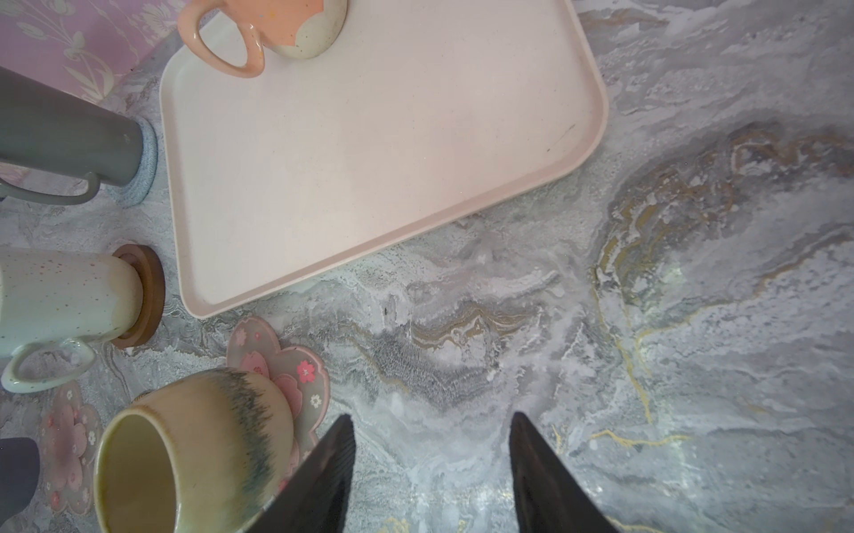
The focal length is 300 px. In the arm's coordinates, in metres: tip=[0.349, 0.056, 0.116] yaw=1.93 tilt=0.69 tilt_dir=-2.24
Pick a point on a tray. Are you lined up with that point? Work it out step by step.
Tray: pixel (449, 108)
Spot straight below the gripper: (491, 362)
Gap right in the image ≈ -0.023 m
Gap up in the image ≈ 0.160 m
Image right, in the arm's axes = (cos(yaw), sin(yaw)) = (cos(1.93), sin(1.93)) = (-0.352, 0.936)
Image up, in the arm's axes = (-sin(yaw), cos(yaw)) = (-0.936, -0.352)
Move = gap right · image right + gap up · image up = -0.023 · (-0.352, 0.936) + 0.160 · (-0.936, -0.352) = (-0.142, -0.078) m
Goal = tip + move = (0.349, 0.056) + (-0.142, -0.078) = (0.207, -0.022) m
Distance to move = √((-0.142)² + (-0.078)²) = 0.162 m
Lined up (within 0.02 m)? 0.162 ≥ 0.02, so no
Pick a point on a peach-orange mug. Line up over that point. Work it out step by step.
Peach-orange mug: pixel (295, 26)
Spot straight below the gripper: (491, 362)
Gap right in the image ≈ -0.129 m
Gap up in the image ≈ 0.223 m
Image right, in the arm's axes = (cos(yaw), sin(yaw)) = (cos(1.93), sin(1.93)) = (-0.352, 0.936)
Image up, in the arm's axes = (-sin(yaw), cos(yaw)) = (-0.936, -0.352)
Move = gap right · image right + gap up · image up = -0.129 · (-0.352, 0.936) + 0.223 · (-0.936, -0.352) = (-0.163, -0.199) m
Goal = tip + move = (0.349, 0.056) + (-0.163, -0.199) = (0.186, -0.143) m
Distance to move = √((-0.163)² + (-0.199)²) = 0.257 m
Already lined up (within 0.02 m)? 0.257 ≥ 0.02, so no
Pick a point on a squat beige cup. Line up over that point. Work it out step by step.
Squat beige cup: pixel (194, 454)
Spot straight below the gripper: (491, 362)
Gap right in the image ≈ -0.148 m
Gap up in the image ≈ -0.042 m
Image right, in the arm's axes = (cos(yaw), sin(yaw)) = (cos(1.93), sin(1.93)) = (-0.352, 0.936)
Image up, in the arm's axes = (-sin(yaw), cos(yaw)) = (-0.936, -0.352)
Move = gap right · image right + gap up · image up = -0.148 · (-0.352, 0.936) + (-0.042) · (-0.936, -0.352) = (0.091, -0.124) m
Goal = tip + move = (0.349, 0.056) + (0.091, -0.124) = (0.440, -0.068) m
Distance to move = √(0.091² + (-0.124)²) = 0.154 m
Already lined up (within 0.02 m)? 0.154 ≥ 0.02, so no
